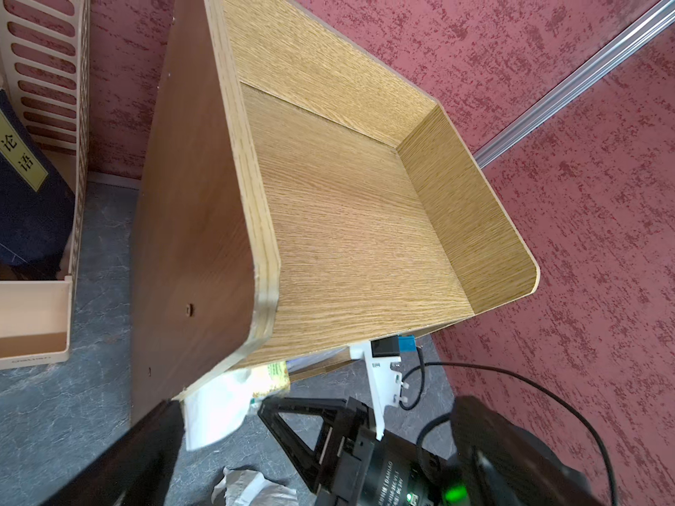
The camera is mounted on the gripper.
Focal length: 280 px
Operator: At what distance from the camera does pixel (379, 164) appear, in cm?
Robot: Looks like 37.7 centimeters.
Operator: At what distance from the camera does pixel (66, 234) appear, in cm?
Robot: Pixel (66, 234) sits about 37.6 centimeters away.
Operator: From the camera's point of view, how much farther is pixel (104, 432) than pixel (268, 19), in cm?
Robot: Approximately 9.4 centimeters.
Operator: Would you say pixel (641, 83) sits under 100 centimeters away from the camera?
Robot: yes
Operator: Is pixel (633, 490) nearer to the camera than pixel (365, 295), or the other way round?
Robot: pixel (365, 295)
